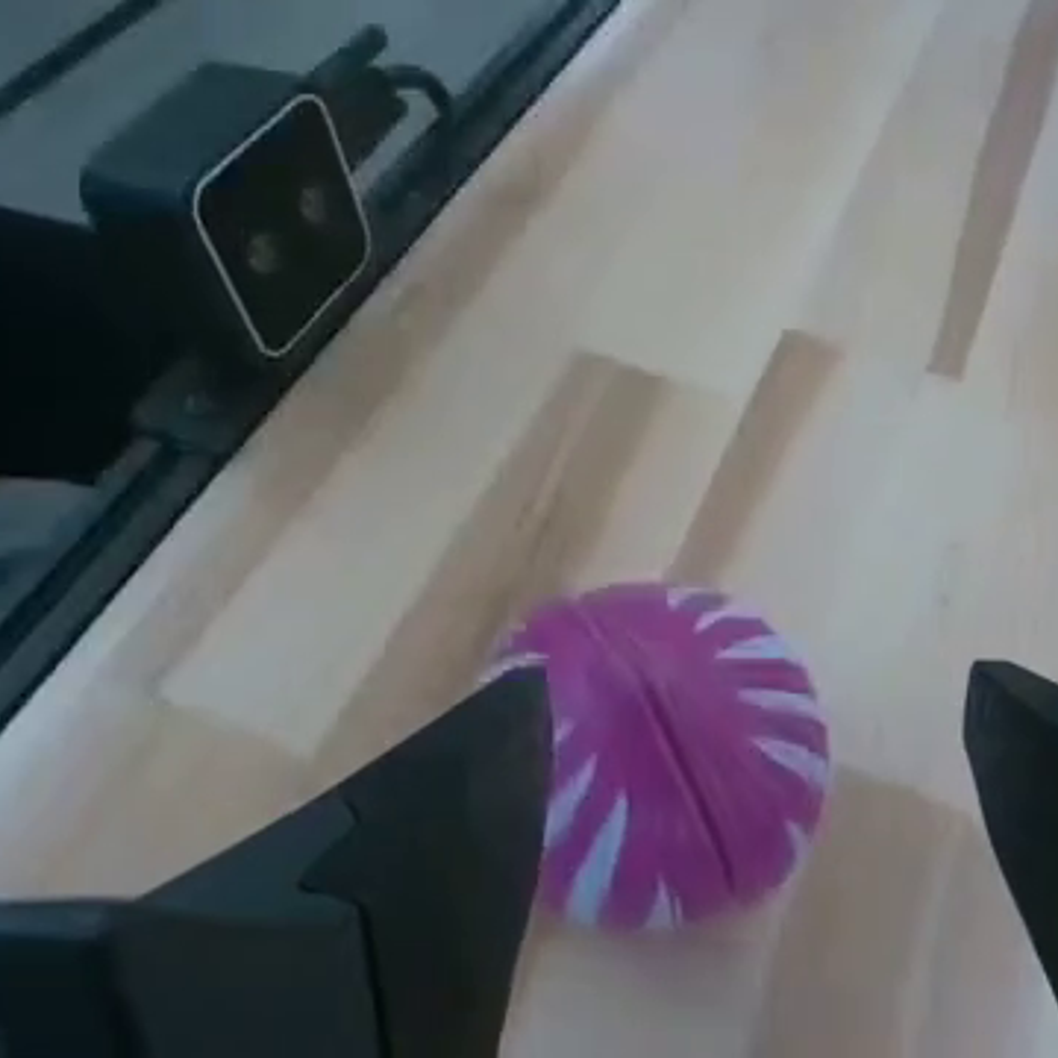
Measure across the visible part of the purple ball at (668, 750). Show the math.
Real size: about 4.8 cm
Endpoints: (631, 587), (705, 914)
Apparent size = sqrt((705 - 631)^2 + (914 - 587)^2) = 335 px
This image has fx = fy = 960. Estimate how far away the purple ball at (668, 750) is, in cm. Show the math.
Depth = focal length * real size / apparent size = 960 * 4.8 / 335 = 13.8 cm
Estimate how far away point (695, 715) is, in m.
0.130
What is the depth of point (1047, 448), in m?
0.215
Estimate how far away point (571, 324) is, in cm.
23.2
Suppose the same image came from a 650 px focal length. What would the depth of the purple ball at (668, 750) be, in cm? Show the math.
Depth = focal length * real size / apparent size = 650 * 4.8 / 335 = 9.3 cm
